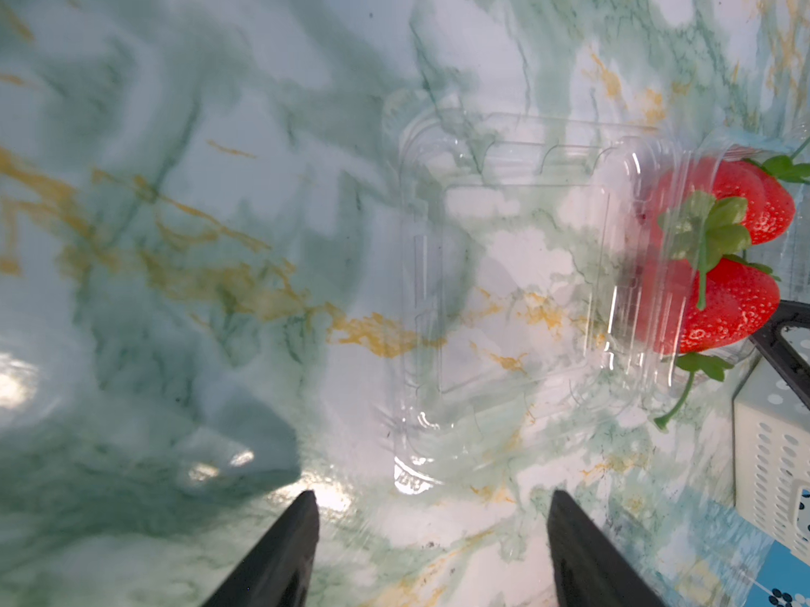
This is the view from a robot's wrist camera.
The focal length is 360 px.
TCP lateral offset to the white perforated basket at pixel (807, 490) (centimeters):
30 to the right
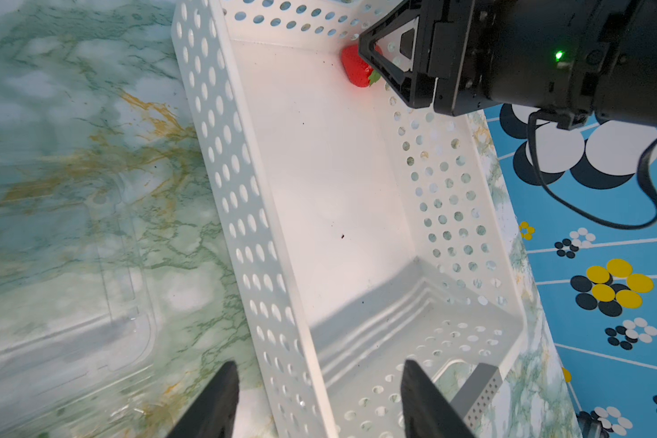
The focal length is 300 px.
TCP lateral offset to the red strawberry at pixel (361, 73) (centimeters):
4 to the right
